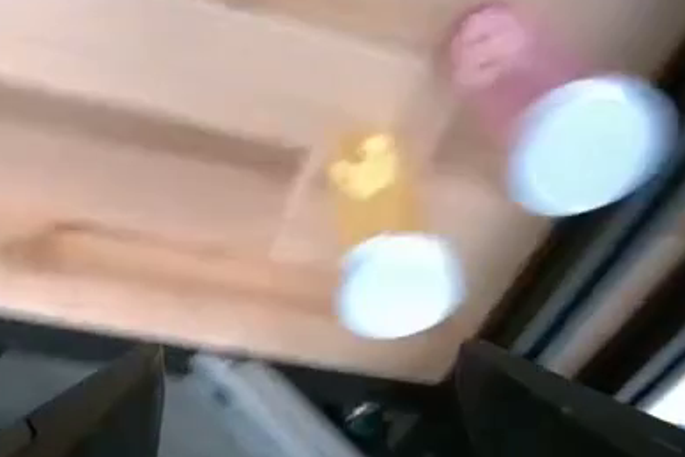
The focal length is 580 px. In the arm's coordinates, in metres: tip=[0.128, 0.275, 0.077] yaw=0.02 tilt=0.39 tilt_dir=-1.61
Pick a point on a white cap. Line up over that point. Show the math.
White cap: at (400, 280)
Going straight down, the gripper lands at: (308, 136)
Error right in the picture ≈ 0.018 m
Error up in the picture ≈ 0.001 m
Picture right, in the arm's axes = (cos(yaw), sin(yaw)) = (cos(0.02), sin(0.02)) = (1.000, 0.020)
Picture up, in the arm's axes = (-sin(yaw), cos(yaw)) = (-0.020, 1.000)
Move = error right × picture right + error up × picture up = 0.018 × (1.000, 0.020) + 0.001 × (-0.020, 1.000) = (0.018, 0.001) m
Target = tip + move = (0.128, 0.275) + (0.018, 0.001) = (0.146, 0.276) m
Distance to move = √(0.018² + 0.001²) = 0.018 m
Lined up already (within 0.02 m)? 0.018 < 0.02, so yes
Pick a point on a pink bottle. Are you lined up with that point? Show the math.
Pink bottle: at (584, 123)
Going straight down, the gripper lands at: (308, 136)
Error right in the picture ≈ 0.046 m
Error up in the picture ≈ 0.037 m
Picture right, in the arm's axes = (cos(yaw), sin(yaw)) = (cos(0.02), sin(0.02)) = (1.000, 0.020)
Picture up, in the arm's axes = (-sin(yaw), cos(yaw)) = (-0.020, 1.000)
Move = error right × picture right + error up × picture up = 0.046 × (1.000, 0.020) + 0.037 × (-0.020, 1.000) = (0.045, 0.038) m
Target = tip + move = (0.128, 0.275) + (0.045, 0.038) = (0.173, 0.313) m
Distance to move = √(0.045² + 0.038²) = 0.059 m
Lined up (within 0.02 m)? 0.059 ≥ 0.02, so no
